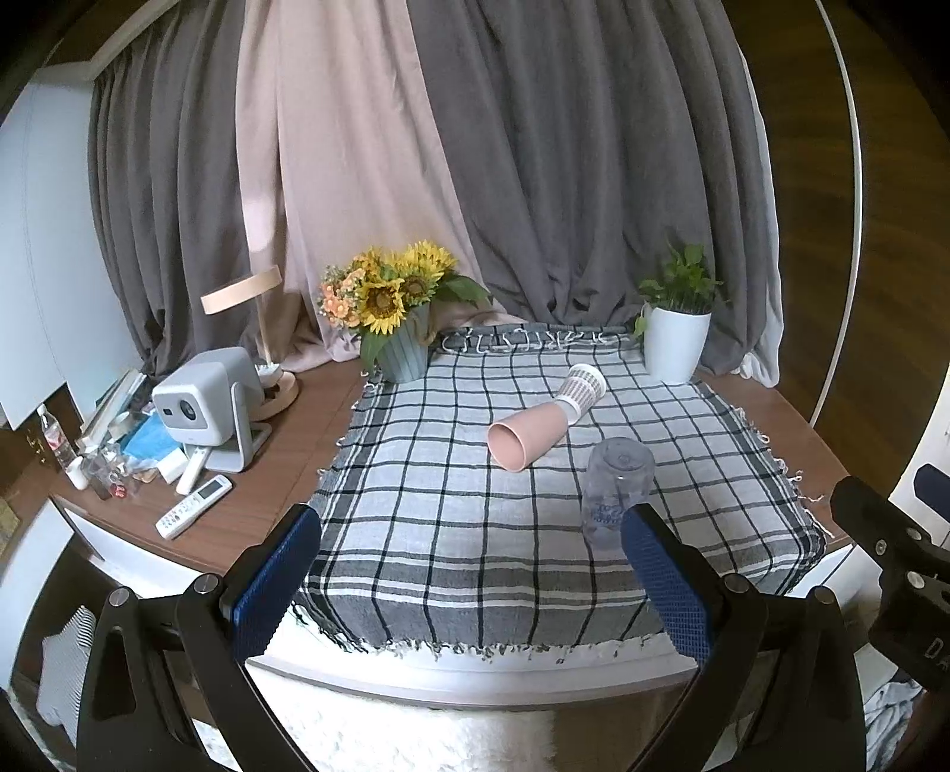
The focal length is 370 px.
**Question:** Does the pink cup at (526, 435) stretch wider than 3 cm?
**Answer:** yes

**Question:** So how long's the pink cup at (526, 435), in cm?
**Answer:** close to 12.4 cm

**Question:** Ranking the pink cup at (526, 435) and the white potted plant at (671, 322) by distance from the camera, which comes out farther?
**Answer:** The white potted plant is the more distant one.

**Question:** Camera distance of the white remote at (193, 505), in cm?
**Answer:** I'd estimate 44.5 cm.

